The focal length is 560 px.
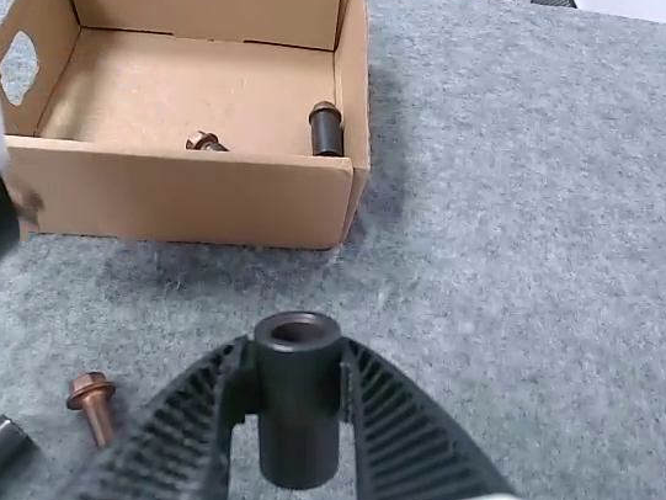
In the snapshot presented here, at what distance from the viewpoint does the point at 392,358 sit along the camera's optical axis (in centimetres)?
26.3

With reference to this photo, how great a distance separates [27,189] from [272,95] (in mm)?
150

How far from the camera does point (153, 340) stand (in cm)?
25.9

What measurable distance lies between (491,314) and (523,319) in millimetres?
16

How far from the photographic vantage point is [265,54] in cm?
36.2

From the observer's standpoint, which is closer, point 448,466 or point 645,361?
point 448,466

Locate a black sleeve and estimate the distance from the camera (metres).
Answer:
[298, 399], 0.122 metres

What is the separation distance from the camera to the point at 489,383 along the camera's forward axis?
0.260m

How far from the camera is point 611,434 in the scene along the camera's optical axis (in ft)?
0.823

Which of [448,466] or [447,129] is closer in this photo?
[448,466]

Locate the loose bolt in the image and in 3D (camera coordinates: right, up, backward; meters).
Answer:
(94, 404), at (-0.099, -0.064, -0.230)

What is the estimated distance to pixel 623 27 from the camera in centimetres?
40.2

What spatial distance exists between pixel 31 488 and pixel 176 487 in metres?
0.181

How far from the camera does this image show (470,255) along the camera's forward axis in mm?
295

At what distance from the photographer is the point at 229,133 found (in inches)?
12.80

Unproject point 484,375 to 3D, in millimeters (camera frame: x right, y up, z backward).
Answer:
(71, -58, -262)

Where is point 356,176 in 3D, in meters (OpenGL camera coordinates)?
(0.011, 0.033, -0.253)

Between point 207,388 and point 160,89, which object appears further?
point 160,89

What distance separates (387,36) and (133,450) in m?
0.355
